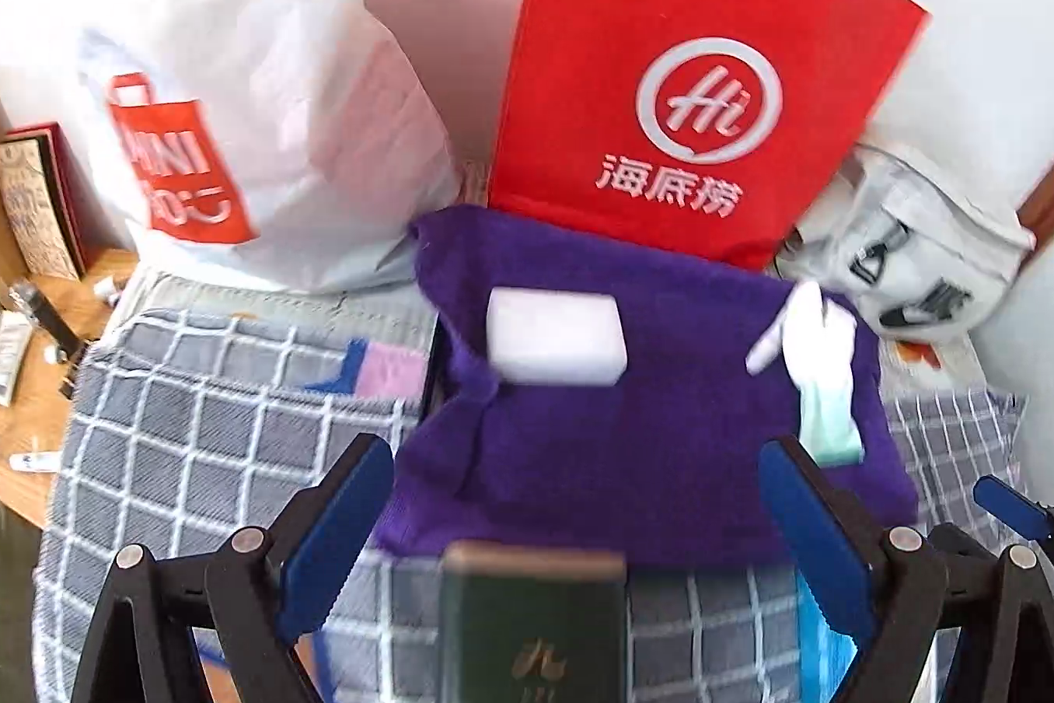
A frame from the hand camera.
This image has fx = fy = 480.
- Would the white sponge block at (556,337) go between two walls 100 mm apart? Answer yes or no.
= yes
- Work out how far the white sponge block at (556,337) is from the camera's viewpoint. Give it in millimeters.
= 279
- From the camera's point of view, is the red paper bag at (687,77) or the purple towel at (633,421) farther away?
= purple towel
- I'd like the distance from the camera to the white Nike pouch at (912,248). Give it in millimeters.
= 340
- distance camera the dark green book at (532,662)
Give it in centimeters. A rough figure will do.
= 15
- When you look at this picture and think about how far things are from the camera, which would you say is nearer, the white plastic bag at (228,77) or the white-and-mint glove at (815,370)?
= white plastic bag
